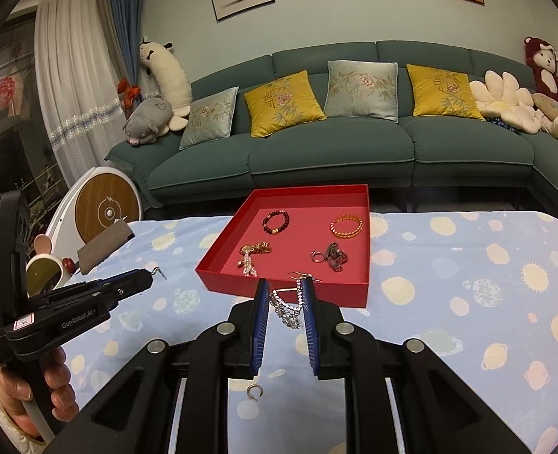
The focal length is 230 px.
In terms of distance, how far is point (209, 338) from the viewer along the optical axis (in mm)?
68

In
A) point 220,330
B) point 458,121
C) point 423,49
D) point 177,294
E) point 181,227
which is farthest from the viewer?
point 423,49

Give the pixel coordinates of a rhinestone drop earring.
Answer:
(289, 308)

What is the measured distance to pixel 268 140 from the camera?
107.0 cm

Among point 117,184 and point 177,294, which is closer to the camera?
point 177,294

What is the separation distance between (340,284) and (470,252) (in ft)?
0.77

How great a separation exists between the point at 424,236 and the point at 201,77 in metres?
1.95

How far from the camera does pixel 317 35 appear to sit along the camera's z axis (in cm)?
116.2

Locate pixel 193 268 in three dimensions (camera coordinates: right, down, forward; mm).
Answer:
(-157, 77, 400)

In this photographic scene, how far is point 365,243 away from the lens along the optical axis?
1.166ft

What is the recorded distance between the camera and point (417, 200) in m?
0.96

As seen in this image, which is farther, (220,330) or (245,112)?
(245,112)

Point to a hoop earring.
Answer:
[255,392]

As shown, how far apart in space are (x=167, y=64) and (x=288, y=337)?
2122mm

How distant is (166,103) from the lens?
1314 millimetres

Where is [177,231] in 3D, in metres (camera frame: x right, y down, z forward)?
(-0.243, 0.011, 0.520)

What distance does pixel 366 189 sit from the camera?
0.41 meters

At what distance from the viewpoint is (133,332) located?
0.30 metres

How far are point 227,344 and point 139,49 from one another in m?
2.32
